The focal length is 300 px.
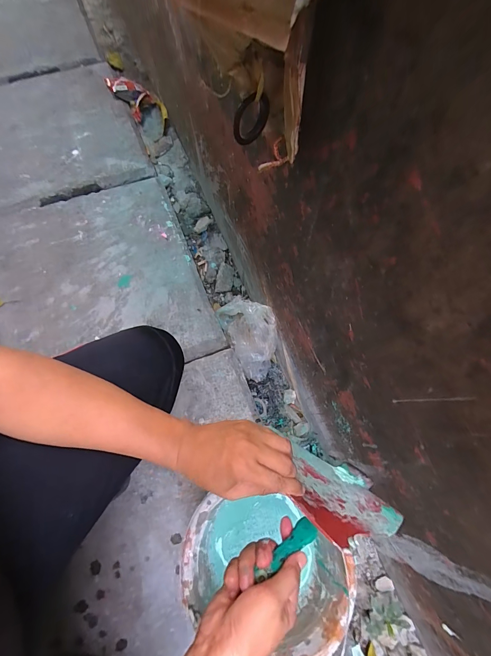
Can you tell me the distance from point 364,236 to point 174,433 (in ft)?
0.959

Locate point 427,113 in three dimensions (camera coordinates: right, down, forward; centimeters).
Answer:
(11.6, -13.7, 19.1)

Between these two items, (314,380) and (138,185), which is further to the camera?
(138,185)

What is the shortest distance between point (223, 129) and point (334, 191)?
1.206 ft

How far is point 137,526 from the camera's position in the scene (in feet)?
1.933

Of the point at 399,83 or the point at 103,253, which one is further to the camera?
the point at 103,253

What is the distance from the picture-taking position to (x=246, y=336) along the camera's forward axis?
73.7 cm

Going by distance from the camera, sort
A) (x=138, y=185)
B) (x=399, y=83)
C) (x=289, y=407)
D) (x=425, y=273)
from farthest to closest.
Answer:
(x=138, y=185), (x=289, y=407), (x=425, y=273), (x=399, y=83)

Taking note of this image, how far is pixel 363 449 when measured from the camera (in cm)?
48.1

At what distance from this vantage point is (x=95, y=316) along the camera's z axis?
2.484 ft

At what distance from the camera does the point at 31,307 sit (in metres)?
0.766

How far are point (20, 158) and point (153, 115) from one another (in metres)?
0.494

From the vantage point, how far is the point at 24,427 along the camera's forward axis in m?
0.306

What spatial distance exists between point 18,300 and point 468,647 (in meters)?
1.104

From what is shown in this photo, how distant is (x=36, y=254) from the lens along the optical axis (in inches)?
33.34

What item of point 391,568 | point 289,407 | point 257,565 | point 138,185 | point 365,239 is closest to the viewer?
point 365,239

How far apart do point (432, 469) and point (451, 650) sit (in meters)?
0.369

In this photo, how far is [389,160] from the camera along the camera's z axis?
231mm

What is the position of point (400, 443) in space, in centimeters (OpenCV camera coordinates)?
(19.2, 14.3, 37.0)

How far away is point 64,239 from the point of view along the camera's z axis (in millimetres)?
870

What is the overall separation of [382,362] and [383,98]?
249 mm

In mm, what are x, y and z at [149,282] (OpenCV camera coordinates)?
(-252, -119, 785)

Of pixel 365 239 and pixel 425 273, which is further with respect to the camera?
pixel 365 239
